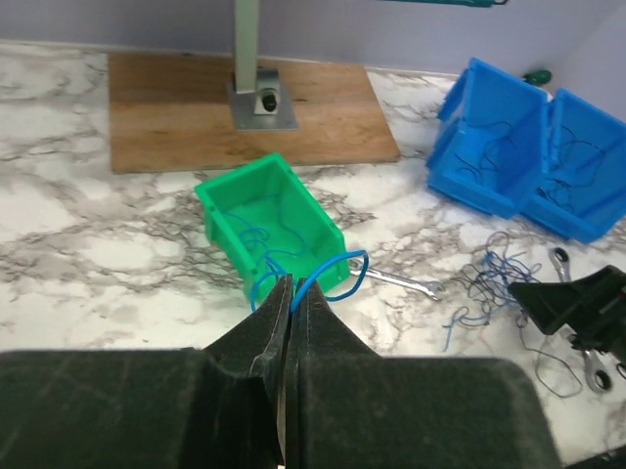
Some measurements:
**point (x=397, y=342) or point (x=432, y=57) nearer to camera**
point (x=397, y=342)

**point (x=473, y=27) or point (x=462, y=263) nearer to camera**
point (x=462, y=263)

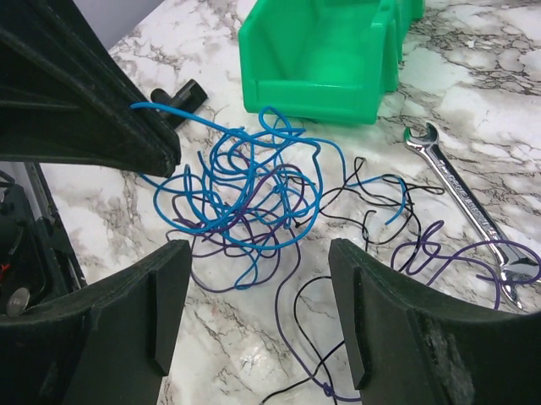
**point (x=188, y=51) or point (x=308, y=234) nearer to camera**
point (x=308, y=234)

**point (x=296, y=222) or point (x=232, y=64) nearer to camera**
point (x=296, y=222)

